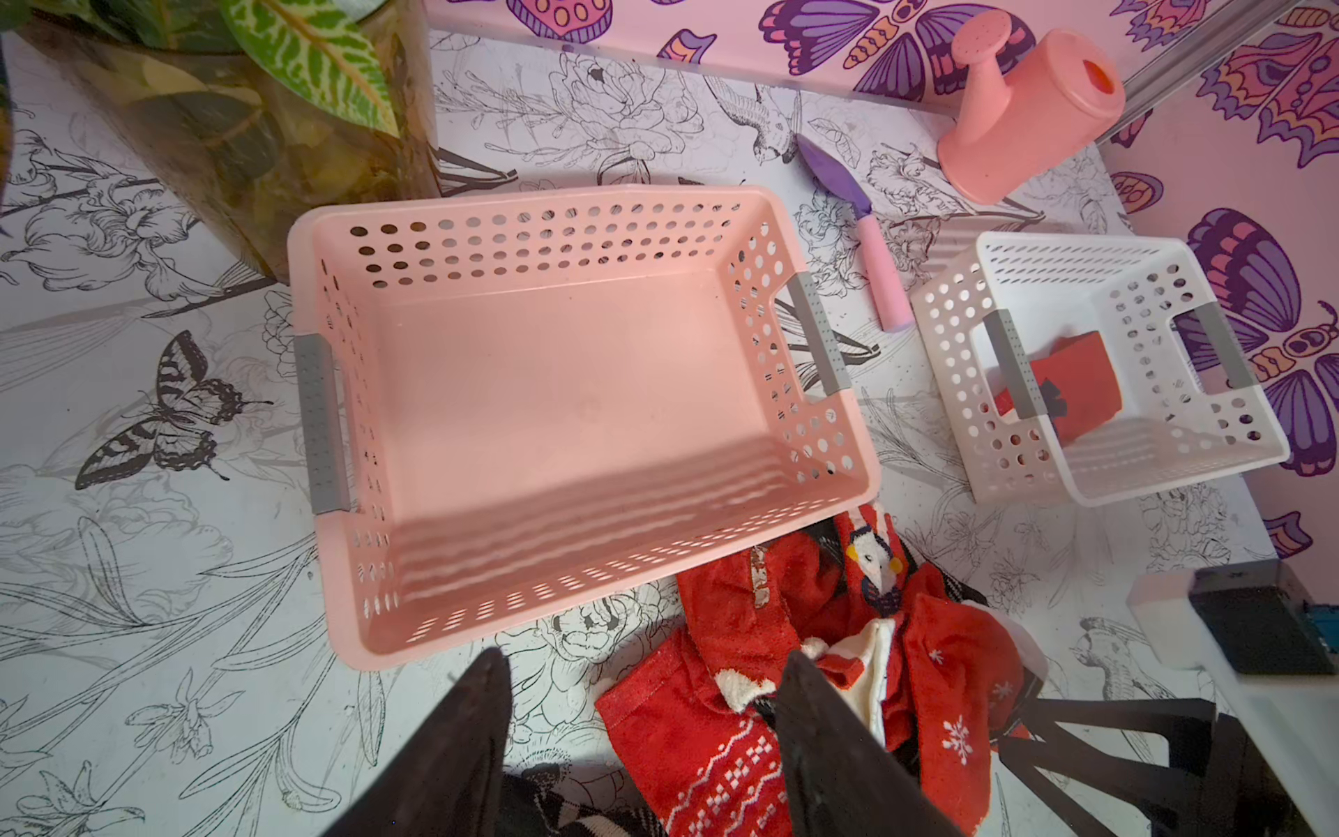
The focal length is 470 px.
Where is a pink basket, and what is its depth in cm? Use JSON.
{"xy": [569, 408], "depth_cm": 32.5}
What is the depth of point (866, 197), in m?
0.446
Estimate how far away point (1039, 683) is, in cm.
30.2
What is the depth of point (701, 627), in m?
0.275
